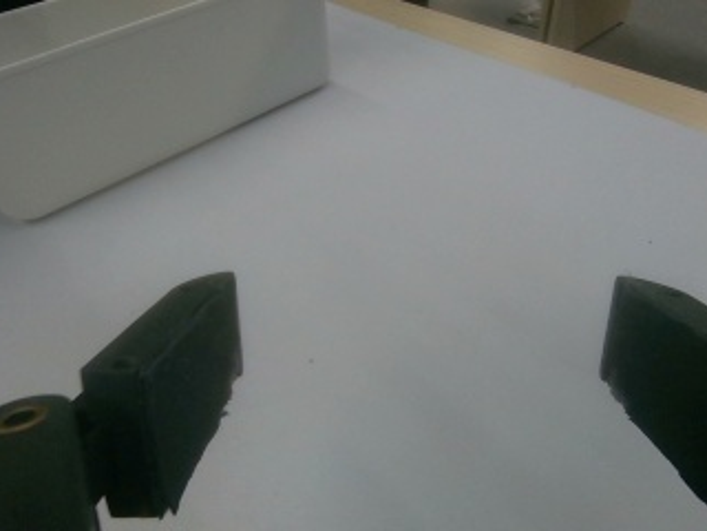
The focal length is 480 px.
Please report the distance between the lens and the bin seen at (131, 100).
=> Roughly 31.5 centimetres.
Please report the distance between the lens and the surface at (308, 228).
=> Roughly 29.2 centimetres.
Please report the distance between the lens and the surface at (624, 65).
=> Roughly 171.5 centimetres.
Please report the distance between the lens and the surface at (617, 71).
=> Roughly 41.0 centimetres.
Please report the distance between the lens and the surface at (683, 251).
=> Roughly 24.4 centimetres.
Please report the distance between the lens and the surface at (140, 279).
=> Roughly 27.9 centimetres.
